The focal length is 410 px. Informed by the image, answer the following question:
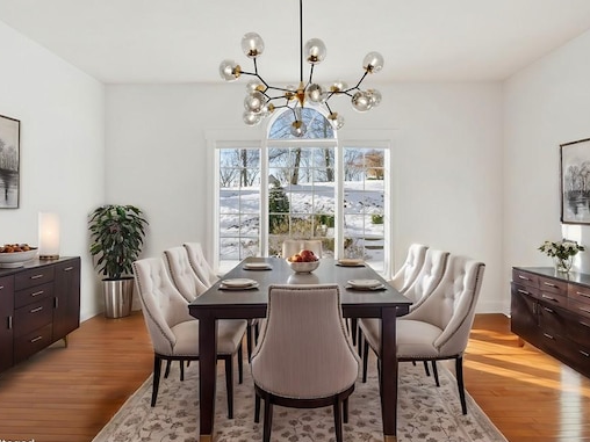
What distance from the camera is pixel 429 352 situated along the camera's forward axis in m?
2.54

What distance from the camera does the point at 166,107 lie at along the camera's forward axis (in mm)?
5402

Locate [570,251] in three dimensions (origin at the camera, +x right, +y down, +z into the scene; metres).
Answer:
(2.41, 0.26, 3.57)

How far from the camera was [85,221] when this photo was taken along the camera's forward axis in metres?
5.02

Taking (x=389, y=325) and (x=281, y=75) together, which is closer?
(x=389, y=325)

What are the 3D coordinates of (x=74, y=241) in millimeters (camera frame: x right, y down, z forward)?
(-2576, 245, 4847)

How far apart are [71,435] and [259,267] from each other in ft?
5.56

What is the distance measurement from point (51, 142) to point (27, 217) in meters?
0.89

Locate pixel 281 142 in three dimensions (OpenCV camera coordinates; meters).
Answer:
(-0.18, -1.05, 5.44)

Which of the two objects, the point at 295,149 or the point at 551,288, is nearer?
the point at 551,288

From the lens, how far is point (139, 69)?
4.79 meters

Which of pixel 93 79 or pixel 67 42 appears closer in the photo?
pixel 67 42

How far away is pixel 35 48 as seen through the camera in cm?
409

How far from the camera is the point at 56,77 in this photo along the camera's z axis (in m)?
4.45

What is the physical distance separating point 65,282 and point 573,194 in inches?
191

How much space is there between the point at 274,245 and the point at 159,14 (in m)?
3.05

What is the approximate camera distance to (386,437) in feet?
7.42

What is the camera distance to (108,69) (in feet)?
15.8

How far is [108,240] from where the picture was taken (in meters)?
4.94

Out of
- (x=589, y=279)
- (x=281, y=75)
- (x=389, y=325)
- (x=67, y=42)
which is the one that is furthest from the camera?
(x=281, y=75)

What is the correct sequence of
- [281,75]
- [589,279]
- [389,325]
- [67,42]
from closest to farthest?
[389,325]
[589,279]
[67,42]
[281,75]

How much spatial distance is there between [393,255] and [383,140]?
1.49m

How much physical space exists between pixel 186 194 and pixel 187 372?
265 cm
